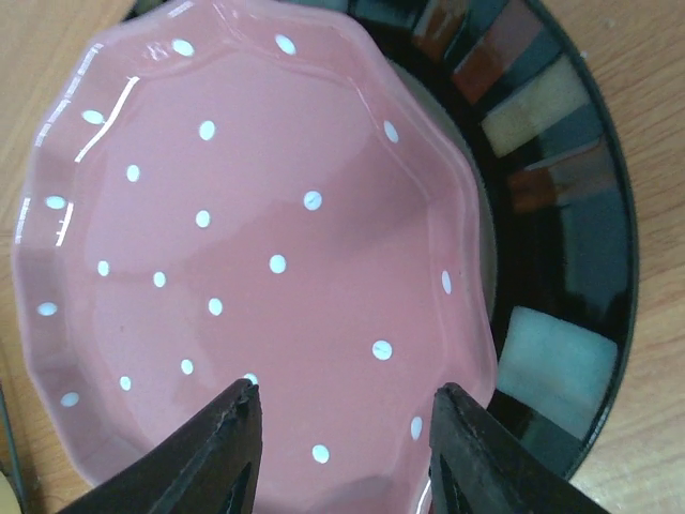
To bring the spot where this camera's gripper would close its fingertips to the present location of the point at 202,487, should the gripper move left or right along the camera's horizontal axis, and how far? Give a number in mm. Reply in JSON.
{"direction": "left", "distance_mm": 22}

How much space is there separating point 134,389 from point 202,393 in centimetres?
3.8

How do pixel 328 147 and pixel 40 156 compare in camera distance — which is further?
pixel 40 156

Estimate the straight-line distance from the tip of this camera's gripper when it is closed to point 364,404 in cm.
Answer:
4.0

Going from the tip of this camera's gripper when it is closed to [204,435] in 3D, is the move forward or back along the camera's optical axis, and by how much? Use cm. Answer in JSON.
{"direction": "back", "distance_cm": 3.0}

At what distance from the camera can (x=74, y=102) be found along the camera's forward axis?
16.1 centimetres

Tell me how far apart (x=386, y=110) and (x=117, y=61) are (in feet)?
0.352

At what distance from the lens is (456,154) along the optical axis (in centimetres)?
10.2

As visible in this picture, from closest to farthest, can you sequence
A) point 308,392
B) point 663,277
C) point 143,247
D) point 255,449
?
point 255,449
point 663,277
point 308,392
point 143,247

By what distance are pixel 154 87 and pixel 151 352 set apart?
4.11 inches

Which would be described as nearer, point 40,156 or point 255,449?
point 255,449

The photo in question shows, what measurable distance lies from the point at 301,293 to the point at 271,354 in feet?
0.084

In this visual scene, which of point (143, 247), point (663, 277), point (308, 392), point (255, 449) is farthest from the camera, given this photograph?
point (143, 247)

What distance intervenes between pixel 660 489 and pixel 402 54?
14.6 centimetres

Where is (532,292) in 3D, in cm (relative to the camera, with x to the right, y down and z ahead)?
(5.1, 1.0, 11.3)

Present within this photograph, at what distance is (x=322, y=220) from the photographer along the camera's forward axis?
13.4 cm

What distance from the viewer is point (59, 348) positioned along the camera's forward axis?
18.6cm

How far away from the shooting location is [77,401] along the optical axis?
0.593 feet

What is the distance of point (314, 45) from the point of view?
4.77 inches

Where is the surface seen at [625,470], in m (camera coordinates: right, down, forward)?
(0.083, 0.063, 0.121)

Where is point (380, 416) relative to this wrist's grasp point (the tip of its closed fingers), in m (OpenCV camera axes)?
(0.011, 0.018, 0.035)

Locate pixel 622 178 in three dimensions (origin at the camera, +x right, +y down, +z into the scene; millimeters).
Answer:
(64, -17, 94)

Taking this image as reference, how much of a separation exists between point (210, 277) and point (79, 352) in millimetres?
85

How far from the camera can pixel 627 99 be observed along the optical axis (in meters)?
0.112

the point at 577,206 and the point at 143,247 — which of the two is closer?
the point at 577,206

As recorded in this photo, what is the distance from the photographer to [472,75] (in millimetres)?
113

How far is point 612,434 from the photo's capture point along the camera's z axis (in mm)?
122
